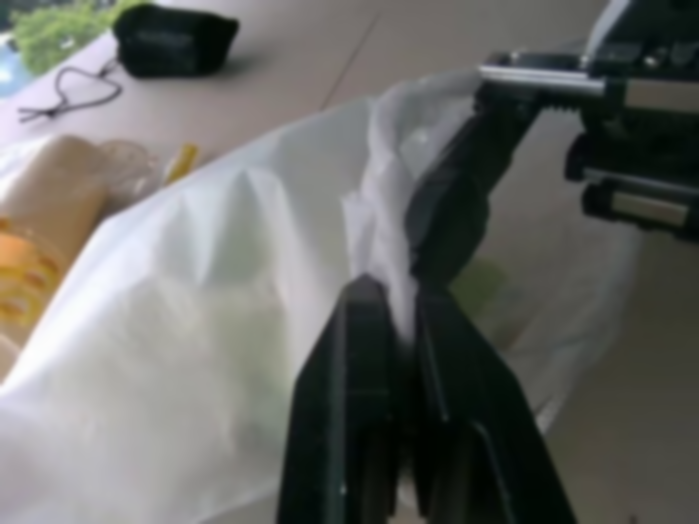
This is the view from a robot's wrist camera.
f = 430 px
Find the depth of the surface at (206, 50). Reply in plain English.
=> Maybe 42.8 centimeters.
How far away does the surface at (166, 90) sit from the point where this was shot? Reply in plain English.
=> Approximately 43.7 centimeters.
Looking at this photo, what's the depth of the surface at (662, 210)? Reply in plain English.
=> The camera is 12.0 centimeters from the surface at (662, 210).
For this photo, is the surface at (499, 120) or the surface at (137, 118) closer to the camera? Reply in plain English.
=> That's the surface at (499, 120).
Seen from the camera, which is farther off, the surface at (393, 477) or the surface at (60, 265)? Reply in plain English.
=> The surface at (60, 265), by depth.
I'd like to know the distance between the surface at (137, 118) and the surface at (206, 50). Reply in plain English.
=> Straight line: 9.8 centimeters.
